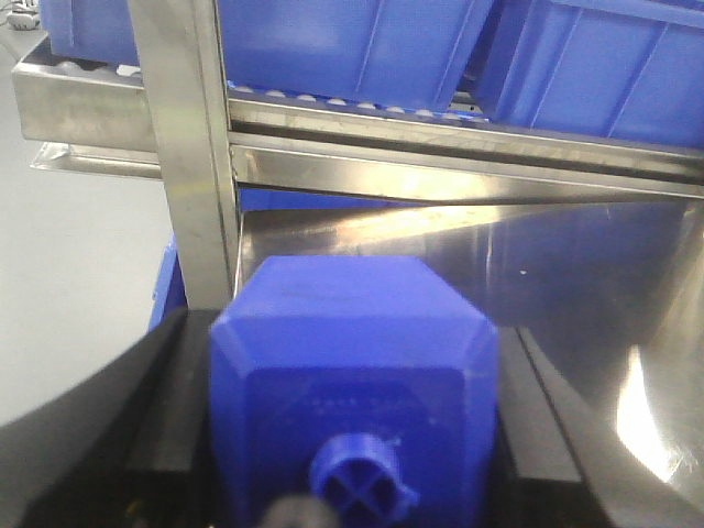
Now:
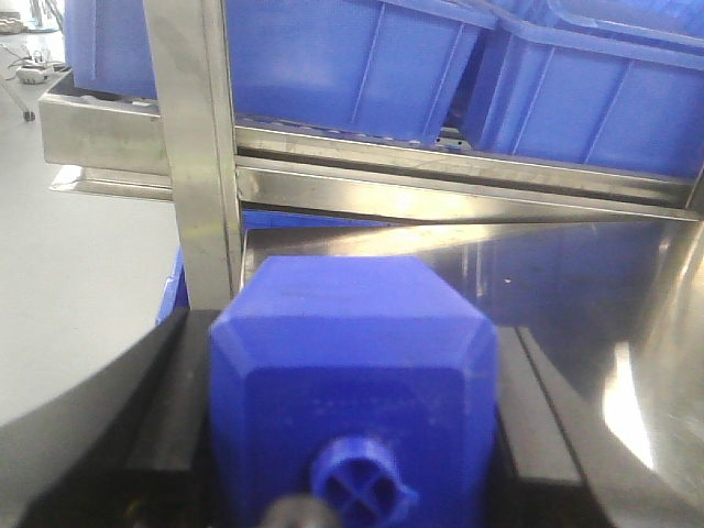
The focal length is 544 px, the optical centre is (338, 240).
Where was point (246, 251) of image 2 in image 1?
[243, 237]
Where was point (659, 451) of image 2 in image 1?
[683, 471]
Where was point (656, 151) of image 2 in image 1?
[684, 123]
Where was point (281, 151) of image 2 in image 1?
[279, 125]
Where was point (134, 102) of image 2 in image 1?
[118, 71]
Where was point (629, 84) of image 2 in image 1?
[661, 50]
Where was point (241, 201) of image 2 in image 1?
[237, 182]
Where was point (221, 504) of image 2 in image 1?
on the gripper
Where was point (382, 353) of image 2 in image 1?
moved
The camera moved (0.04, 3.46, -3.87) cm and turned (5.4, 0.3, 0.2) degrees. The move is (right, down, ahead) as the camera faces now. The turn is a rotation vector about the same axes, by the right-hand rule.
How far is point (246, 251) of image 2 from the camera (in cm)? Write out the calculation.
In image 1: (243, 237)
Lens distortion: small
Without the rotation = (243, 237) rotated by (-5.4, -0.3, -0.2) degrees = (240, 289)
Disparity in y = 289 - 251 = 38 px
Pixels from centre = 289 - 240 = 49 px
Depth = (focal length * move down - pixels from centre * move ahead) / disparity = (544 * 3.46 - 49 * (-3.87)) / 38 = (1882.24 - (-189.63)) / 38 = 2071.87 / 38 = 54.5 cm
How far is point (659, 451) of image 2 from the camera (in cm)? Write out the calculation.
In image 1: (683, 471)
Lens distortion: small
Without the rotation = (683, 471) rotated by (-5.4, -0.3, -0.2) degrees = (696, 532)
Disparity in y = 532 - 451 = 81 px
Pixels from centre = 532 - 240 = 292 px
Depth = (focal length * move down - pixels from centre * move ahead) / disparity = (544 * 3.46 - 292 * (-3.87)) / 81 = (1882.24 - (-1130.04)) / 81 = 3012.28 / 81 = 37.2 cm
